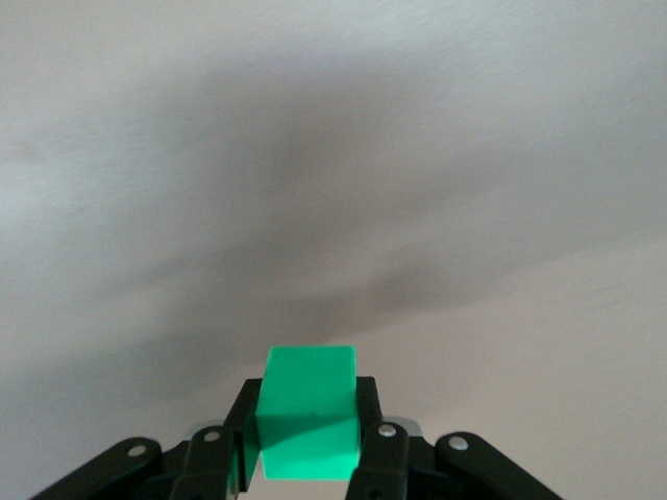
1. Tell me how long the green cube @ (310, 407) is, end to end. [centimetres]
around 4.9 centimetres
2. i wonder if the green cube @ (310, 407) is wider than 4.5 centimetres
No.
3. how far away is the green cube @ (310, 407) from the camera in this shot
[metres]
Looks like 0.139 metres.
